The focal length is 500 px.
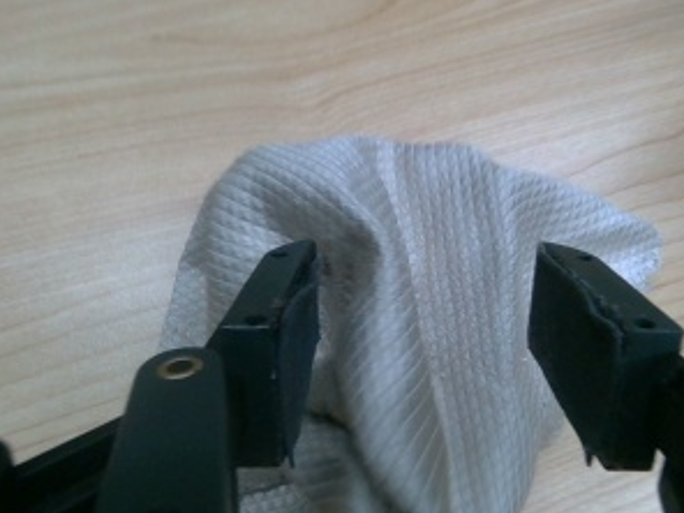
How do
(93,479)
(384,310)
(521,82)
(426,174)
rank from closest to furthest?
1. (93,479)
2. (384,310)
3. (426,174)
4. (521,82)

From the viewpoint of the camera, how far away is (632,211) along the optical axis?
6.84 inches

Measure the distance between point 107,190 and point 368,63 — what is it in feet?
0.347

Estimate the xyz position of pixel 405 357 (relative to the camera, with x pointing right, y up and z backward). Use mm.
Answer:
(17, -27, -133)

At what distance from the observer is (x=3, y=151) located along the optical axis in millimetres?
178

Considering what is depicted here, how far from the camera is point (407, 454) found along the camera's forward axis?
0.396ft

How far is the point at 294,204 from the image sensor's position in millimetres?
147

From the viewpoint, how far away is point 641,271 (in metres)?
0.159

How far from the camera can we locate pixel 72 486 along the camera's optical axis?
0.066 metres

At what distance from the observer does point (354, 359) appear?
13.0 cm

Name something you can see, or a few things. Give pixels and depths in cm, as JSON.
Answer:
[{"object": "bunched white cloth", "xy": [430, 322], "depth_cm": 14.7}]

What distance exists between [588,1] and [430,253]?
0.146 m

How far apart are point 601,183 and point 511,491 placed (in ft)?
0.372

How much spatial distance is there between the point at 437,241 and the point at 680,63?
0.464 feet

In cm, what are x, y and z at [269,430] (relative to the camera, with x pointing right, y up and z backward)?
(-1.1, -2.6, -7.5)

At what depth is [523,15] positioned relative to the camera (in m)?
0.205

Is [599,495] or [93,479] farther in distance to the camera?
[599,495]

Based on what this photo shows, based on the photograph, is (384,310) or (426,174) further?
(426,174)
